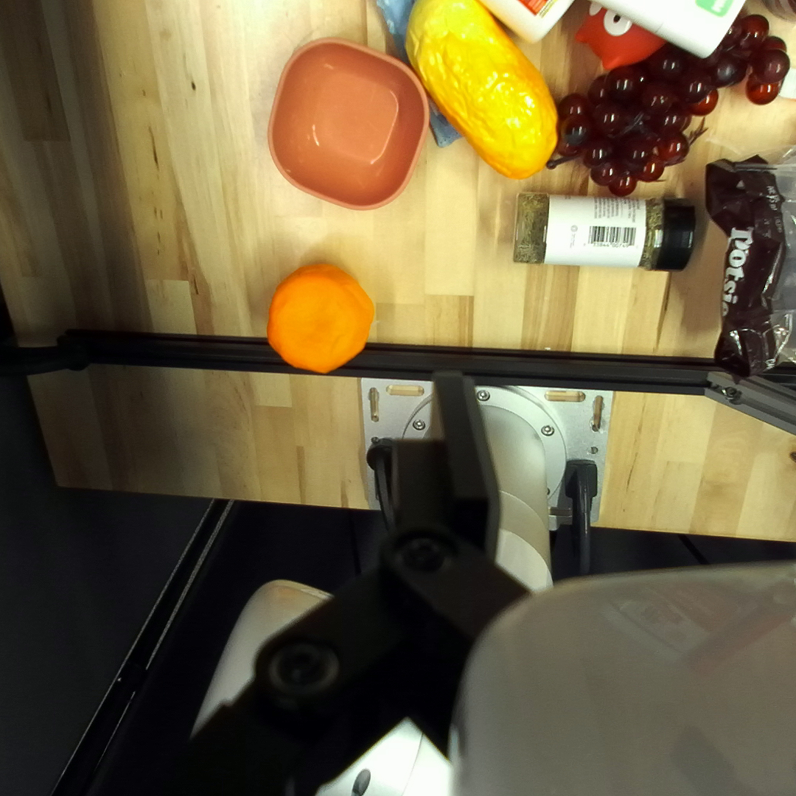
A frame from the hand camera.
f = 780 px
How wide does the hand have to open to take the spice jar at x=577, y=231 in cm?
~4.1 cm
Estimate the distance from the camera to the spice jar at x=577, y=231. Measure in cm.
~47.3 cm
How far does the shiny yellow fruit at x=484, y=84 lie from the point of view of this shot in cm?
~43.7 cm
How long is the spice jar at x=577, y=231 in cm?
~10.7 cm
